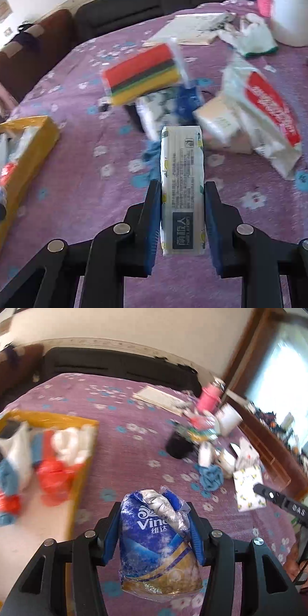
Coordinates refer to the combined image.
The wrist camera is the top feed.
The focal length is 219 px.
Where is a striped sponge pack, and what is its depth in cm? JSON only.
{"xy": [144, 79], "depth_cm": 22.4}
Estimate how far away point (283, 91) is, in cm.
26.0
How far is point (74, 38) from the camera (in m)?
1.61
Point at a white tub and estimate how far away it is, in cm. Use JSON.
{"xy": [295, 13], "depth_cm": 28.3}
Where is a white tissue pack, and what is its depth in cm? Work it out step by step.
Position in the image: (182, 190)
Edge pixels: (162, 191), (203, 190)
Span in the image = sqrt((203 - 162)^2 + (191 - 190)^2) = 41 px
True span: about 2.1 cm
Distance = focal length * true span / span in the image = 219 * 2.1 / 41 = 11.2 cm
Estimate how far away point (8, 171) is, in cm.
26.3
